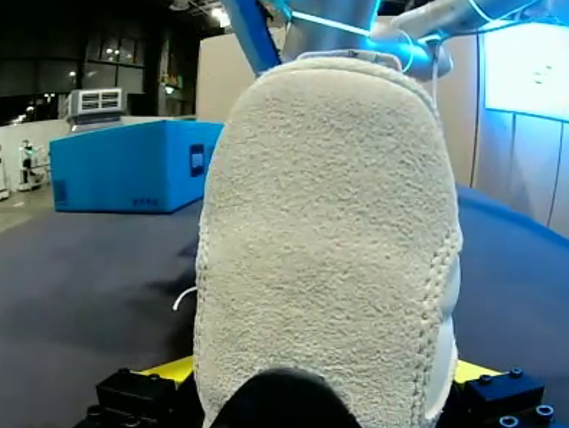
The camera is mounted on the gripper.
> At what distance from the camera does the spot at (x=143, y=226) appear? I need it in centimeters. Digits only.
38.2
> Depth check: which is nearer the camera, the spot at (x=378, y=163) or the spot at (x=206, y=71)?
spot at (x=378, y=163)
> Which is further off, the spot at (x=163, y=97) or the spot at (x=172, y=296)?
spot at (x=163, y=97)
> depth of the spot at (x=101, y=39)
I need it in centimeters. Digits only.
450.2
